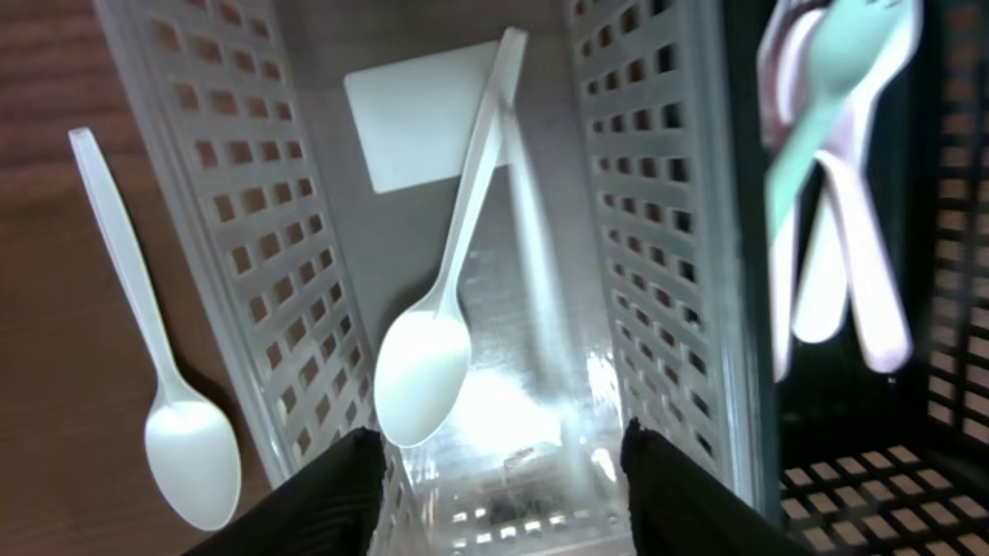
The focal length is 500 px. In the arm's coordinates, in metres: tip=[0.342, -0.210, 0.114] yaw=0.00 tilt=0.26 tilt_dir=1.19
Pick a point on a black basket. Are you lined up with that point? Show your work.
Black basket: at (943, 311)
Spot straight below the gripper: (469, 297)
Error right in the picture ≈ 0.195 m
Error up in the picture ≈ -0.002 m
Picture right, in the arm's axes = (cos(yaw), sin(yaw)) = (cos(0.00), sin(0.00)) = (1.000, 0.000)
Picture up, in the arm's axes = (-sin(yaw), cos(yaw)) = (0.000, 1.000)
Move = error right × picture right + error up × picture up = 0.195 × (1.000, 0.000) + (-0.002) × (0.000, 1.000) = (0.195, -0.002) m
Goal = tip + move = (0.342, -0.210) + (0.195, -0.002) = (0.537, -0.212) m
Length of the move = √(0.195² + (-0.002)²) = 0.195 m
Lined up (within 0.02 m)? 0.195 ≥ 0.02, so no
